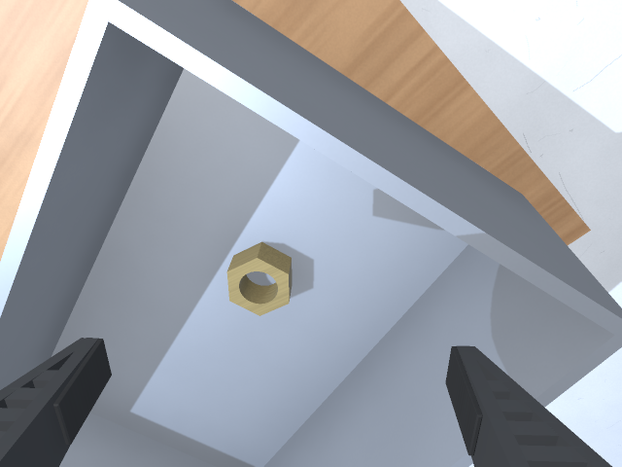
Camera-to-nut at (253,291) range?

Close to 20.6 cm.

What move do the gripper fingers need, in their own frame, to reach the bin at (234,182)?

The fingertips need to go 2.6 cm left, 0.8 cm up and 9.6 cm forward.

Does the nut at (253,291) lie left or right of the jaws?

Easy: left.

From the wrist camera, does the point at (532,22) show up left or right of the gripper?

Right, no doubt.

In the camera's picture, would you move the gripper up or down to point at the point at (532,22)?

The answer is up.

